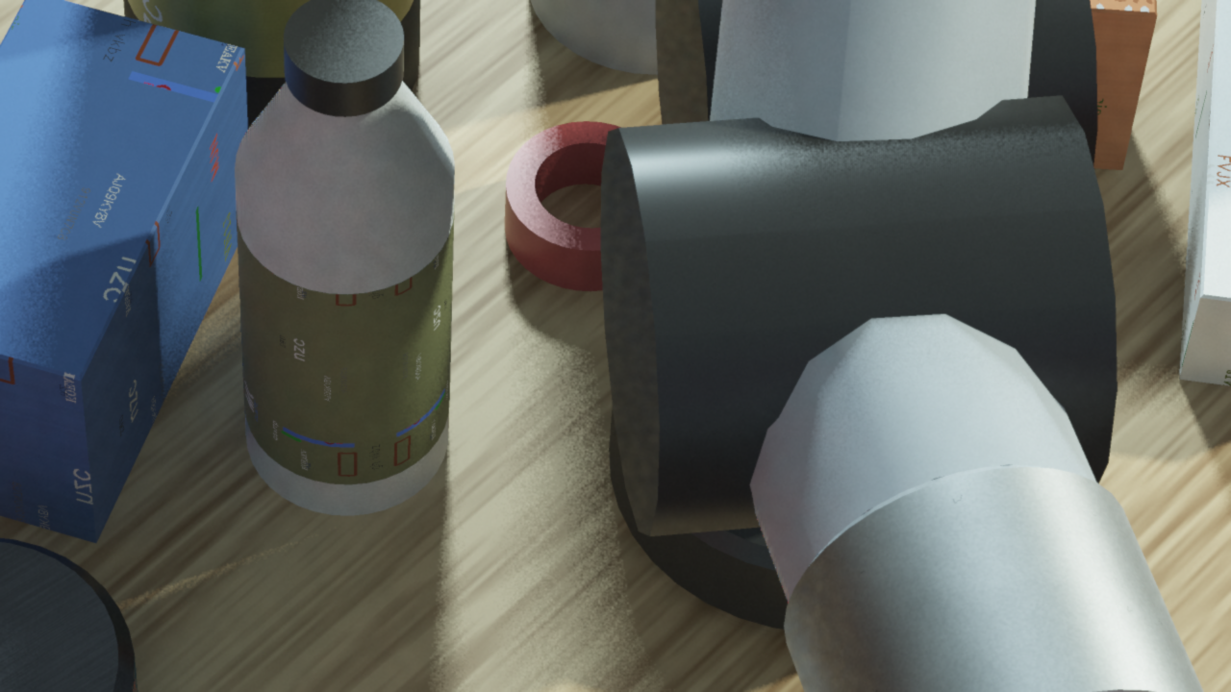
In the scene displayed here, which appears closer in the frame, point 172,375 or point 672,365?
point 672,365

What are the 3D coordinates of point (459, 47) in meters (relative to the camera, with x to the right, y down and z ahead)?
(-0.047, -0.091, 1.254)

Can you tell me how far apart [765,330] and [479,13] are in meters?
0.45

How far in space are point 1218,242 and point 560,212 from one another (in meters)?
0.19

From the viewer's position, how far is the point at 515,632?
112.7 centimetres

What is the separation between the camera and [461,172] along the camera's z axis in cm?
122.5

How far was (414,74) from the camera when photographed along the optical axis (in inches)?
48.82

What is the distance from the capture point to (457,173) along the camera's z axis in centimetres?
122.5

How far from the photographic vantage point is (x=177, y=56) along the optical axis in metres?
1.15

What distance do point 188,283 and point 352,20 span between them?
0.489ft

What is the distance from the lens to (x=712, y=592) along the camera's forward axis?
1.13m

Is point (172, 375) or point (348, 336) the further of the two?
point (172, 375)

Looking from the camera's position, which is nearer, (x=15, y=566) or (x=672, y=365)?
(x=672, y=365)

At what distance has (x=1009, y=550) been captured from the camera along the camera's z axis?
2.608 feet

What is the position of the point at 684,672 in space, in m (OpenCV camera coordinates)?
(0.019, 0.089, 1.122)

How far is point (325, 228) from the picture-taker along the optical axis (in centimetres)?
105.2

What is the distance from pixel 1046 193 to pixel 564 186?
0.39 m

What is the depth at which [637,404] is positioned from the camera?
0.87 meters

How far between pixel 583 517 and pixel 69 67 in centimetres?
18.9

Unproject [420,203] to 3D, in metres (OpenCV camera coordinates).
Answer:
(-0.050, -0.037, 1.059)

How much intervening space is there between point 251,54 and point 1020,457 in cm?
42.4

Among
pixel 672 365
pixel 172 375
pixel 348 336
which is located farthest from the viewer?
pixel 172 375

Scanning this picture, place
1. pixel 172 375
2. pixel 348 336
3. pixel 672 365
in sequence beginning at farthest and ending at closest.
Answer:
pixel 172 375
pixel 348 336
pixel 672 365
